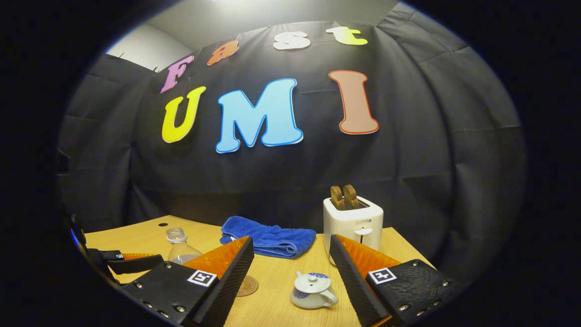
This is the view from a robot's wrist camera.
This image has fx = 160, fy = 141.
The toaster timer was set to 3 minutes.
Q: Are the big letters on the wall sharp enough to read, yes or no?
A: Yes
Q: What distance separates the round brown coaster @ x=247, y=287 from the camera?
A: Roughly 0.210 m.
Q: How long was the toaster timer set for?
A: The toaster timer was set for 3 minutes.
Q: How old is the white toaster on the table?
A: Can't tell from the photo
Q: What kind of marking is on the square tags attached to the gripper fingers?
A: The tags have a black-and-white, code-like pattern.
